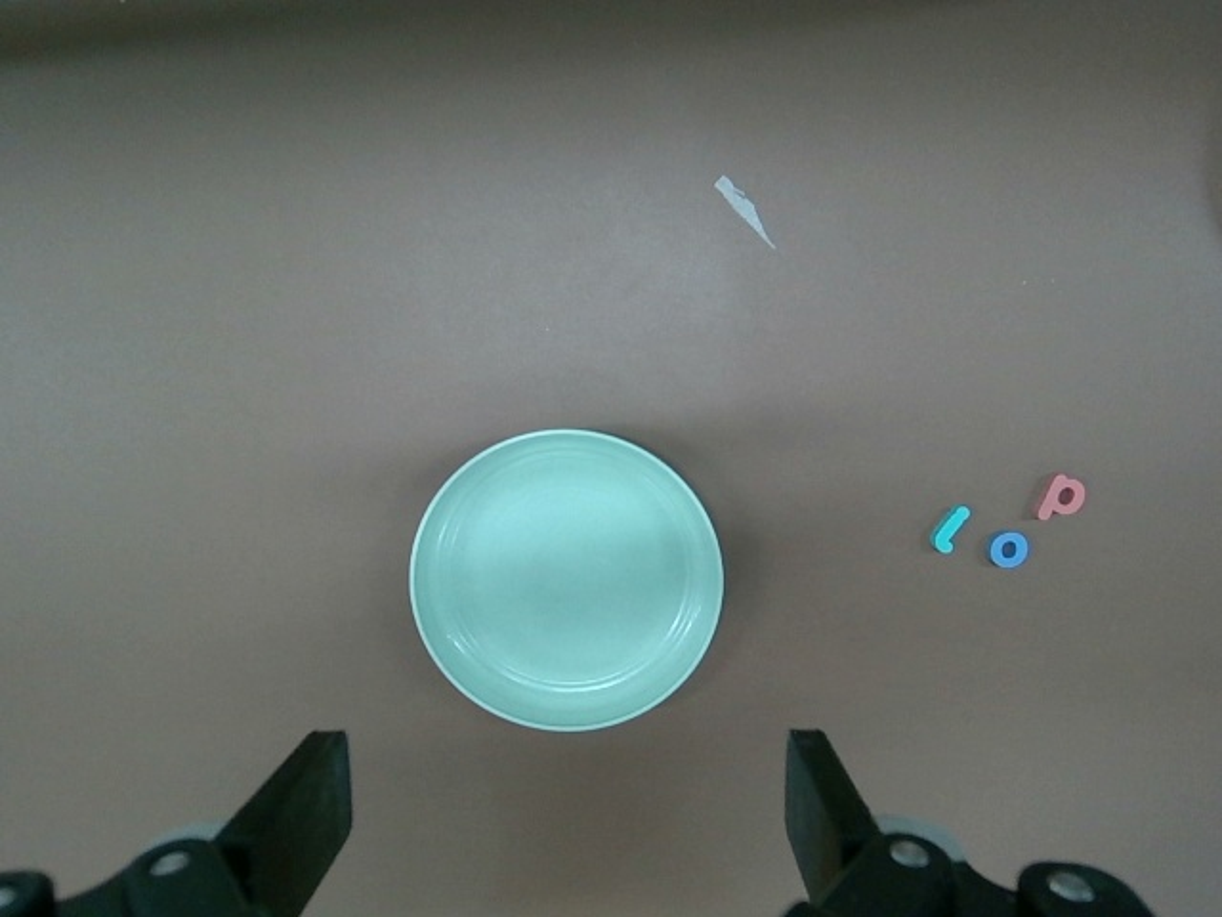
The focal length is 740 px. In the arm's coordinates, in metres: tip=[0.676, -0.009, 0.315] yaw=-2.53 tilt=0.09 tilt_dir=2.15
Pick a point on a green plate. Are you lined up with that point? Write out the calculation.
Green plate: pixel (566, 558)
Going straight down, the gripper lands at: (601, 475)
Offset right in the picture ≈ -0.025 m
Offset up in the picture ≈ -0.055 m
Picture right, in the arm's axes = (cos(yaw), sin(yaw)) = (cos(-2.53), sin(-2.53)) = (-0.819, -0.574)
Picture up, in the arm's axes = (-sin(yaw), cos(yaw)) = (0.574, -0.819)
Move = offset right · picture right + offset up · picture up = -0.025 · (-0.819, -0.574) + (-0.055) · (0.574, -0.819) = (-0.011, 0.059) m
Goal = tip + move = (0.676, -0.009) + (-0.011, 0.059) = (0.665, 0.050) m
Length of the move = √((-0.011)² + 0.059²) = 0.060 m
Lined up (within 0.02 m)? 0.060 ≥ 0.02, so no
